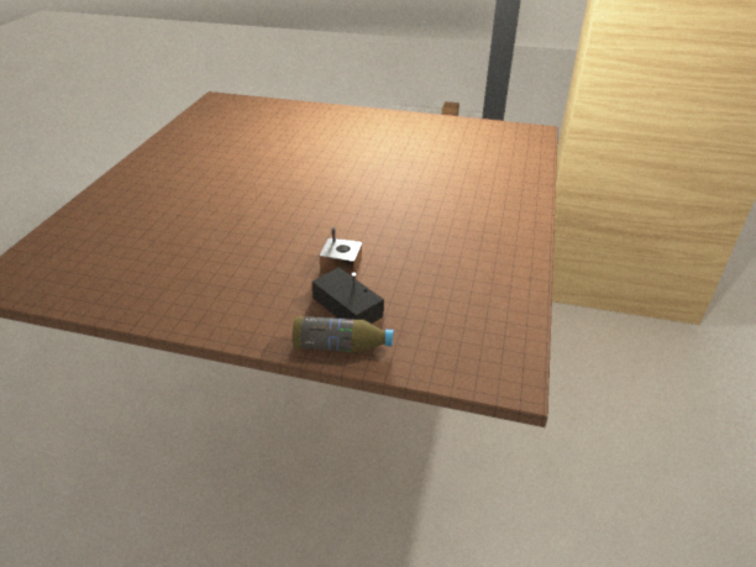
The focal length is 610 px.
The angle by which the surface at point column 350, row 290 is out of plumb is 88°.
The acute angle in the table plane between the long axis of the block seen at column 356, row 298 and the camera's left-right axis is 48°.
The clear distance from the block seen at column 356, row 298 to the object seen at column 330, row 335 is 1.0 cm.
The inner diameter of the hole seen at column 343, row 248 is 3.3 cm.
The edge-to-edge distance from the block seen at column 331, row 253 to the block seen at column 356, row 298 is 2.8 cm.
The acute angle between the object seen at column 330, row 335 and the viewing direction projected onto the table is 86°.
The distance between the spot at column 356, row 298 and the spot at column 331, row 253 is 15.4 cm.
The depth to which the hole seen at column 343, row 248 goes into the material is 1.7 cm.
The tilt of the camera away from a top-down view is 52°.
